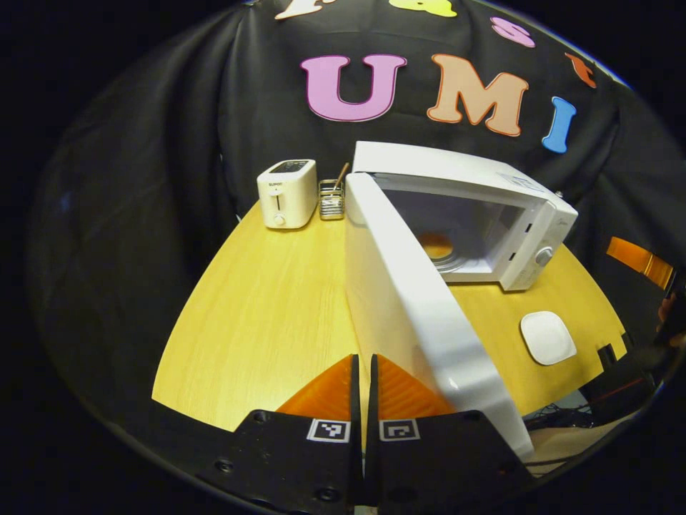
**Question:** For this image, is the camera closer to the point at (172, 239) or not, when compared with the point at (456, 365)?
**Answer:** no

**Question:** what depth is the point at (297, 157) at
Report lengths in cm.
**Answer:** 70 centimeters

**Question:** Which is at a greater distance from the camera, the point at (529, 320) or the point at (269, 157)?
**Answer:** the point at (269, 157)

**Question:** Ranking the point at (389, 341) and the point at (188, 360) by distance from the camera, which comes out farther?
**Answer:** the point at (188, 360)

